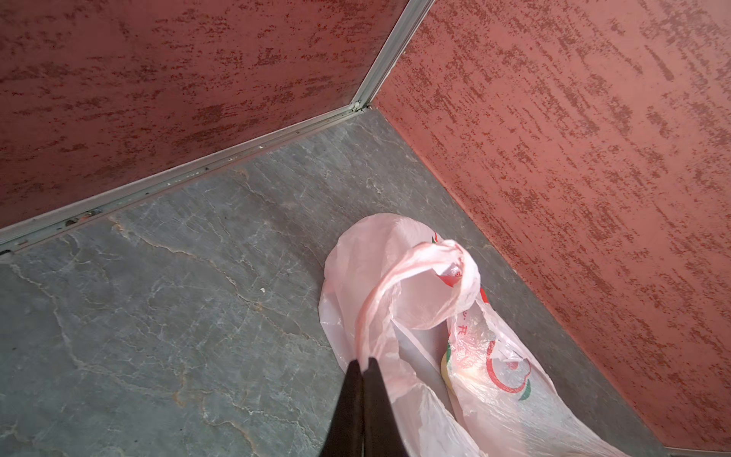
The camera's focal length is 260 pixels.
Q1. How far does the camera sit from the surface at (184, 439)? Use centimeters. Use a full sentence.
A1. From the viewpoint of this photo, the surface at (184, 439) is 22.6cm away.

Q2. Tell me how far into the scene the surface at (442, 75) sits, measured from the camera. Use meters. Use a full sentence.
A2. Measured from the camera, the surface at (442, 75) is 0.562m away.

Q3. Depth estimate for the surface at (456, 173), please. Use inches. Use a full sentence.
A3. The z-distance from the camera to the surface at (456, 173) is 25.4in.

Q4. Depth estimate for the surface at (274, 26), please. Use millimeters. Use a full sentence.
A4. The surface at (274, 26) is at a depth of 314mm.

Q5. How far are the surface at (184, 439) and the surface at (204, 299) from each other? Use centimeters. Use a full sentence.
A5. The 3D distance between the surface at (184, 439) and the surface at (204, 299) comes to 11.5cm.

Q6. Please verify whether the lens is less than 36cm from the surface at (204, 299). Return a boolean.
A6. true

